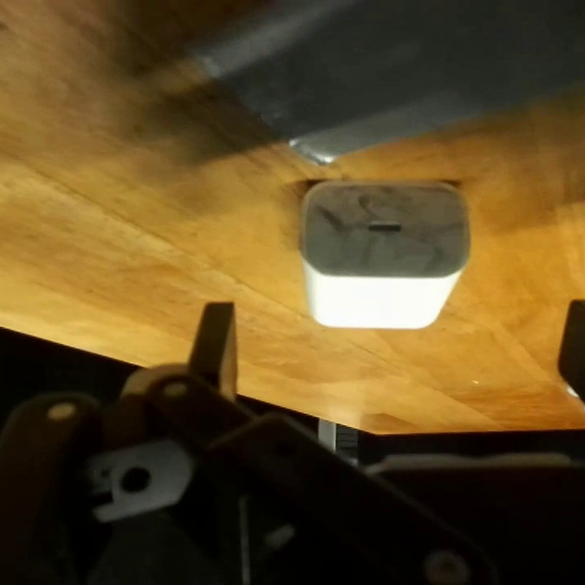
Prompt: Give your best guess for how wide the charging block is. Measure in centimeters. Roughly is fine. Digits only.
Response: 4

